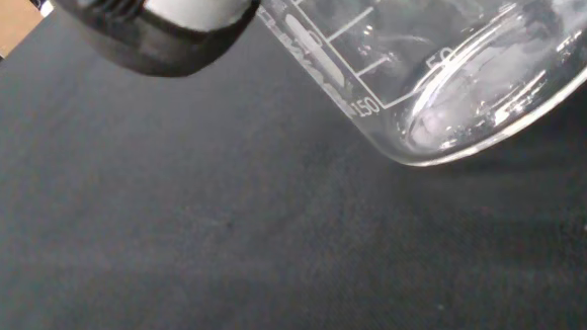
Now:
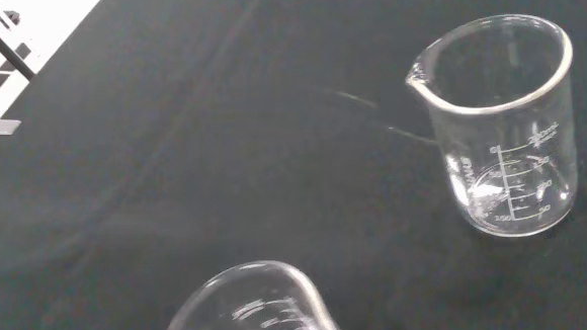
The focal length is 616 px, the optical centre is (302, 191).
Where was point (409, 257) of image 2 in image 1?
[280, 264]
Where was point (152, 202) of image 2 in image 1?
out of view
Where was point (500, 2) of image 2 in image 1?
out of view
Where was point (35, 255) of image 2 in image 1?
out of view
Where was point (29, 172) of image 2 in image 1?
out of view
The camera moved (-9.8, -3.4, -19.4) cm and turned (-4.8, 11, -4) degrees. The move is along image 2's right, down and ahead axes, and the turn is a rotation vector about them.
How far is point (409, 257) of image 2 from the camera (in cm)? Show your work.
Match in image 1: (280, 264)
Lens distortion: small
Without the rotation = (280, 264) rotated by (4.8, -11, 4) degrees = (156, 207)
Disparity in x = 156 - 409 = -253 px
Pixels from centre = 156 - 302 = -146 px
Depth = (focal length × move right - pixels from centre × move ahead) / disparity = (616 × (-9.8) - (-146) × (-19.4)) / (-253) = (-6036.8 - 2832.4) / (-253) = -8869.2 / (-253) = 35.1 cm
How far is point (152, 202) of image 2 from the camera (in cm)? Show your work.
Match in image 1: out of view, so can't triangulate
Depth by eye ≈ 46.5 cm
